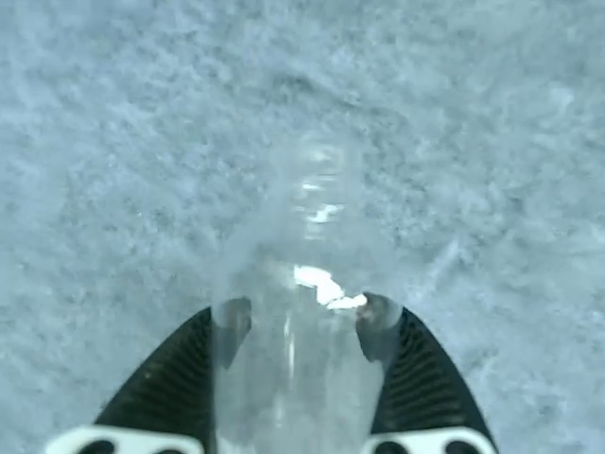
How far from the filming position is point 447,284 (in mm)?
146

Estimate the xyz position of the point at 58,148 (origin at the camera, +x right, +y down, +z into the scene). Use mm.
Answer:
(-82, -25, 137)

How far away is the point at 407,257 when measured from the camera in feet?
0.469

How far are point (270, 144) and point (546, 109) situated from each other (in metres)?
0.082

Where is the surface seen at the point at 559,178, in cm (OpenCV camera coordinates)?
(7.5, -1.5, 13.1)

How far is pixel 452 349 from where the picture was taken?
15.5 centimetres

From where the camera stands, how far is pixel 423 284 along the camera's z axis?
14.6 centimetres

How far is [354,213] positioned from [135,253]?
7.7 centimetres

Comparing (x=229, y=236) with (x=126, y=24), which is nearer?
(x=126, y=24)

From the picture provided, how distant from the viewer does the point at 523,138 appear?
0.128m

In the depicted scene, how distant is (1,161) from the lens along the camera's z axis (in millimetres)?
140

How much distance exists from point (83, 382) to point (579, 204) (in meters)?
0.190

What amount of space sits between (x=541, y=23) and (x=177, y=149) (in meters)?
0.111

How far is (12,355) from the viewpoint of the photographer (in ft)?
0.545

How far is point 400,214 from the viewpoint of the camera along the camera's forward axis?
138 millimetres

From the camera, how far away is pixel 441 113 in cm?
12.6

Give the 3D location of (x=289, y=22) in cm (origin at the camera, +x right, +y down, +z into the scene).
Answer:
(-0.7, -5.8, 12.0)

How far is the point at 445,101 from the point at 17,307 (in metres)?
0.166

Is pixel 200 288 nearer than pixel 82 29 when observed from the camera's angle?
No

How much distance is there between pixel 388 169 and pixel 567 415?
11.9cm
